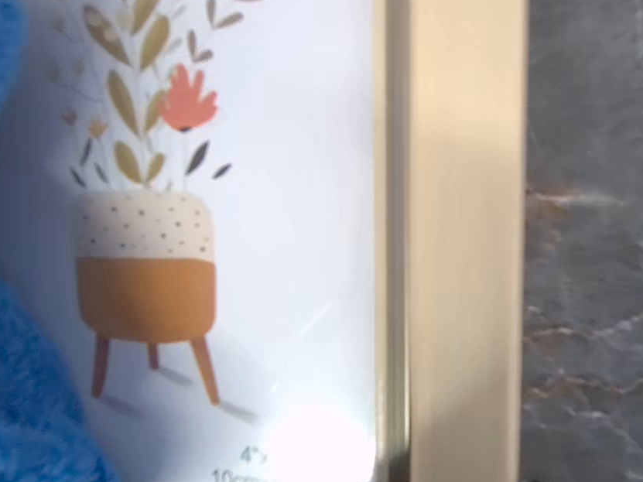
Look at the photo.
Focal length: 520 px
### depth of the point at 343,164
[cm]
around 9.9 centimeters

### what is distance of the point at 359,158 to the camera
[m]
around 0.098 meters

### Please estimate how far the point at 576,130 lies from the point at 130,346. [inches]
around 4.0 inches

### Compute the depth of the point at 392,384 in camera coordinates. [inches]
around 4.0 inches

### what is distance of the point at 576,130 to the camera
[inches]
around 3.3 inches

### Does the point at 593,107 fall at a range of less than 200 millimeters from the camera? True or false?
true

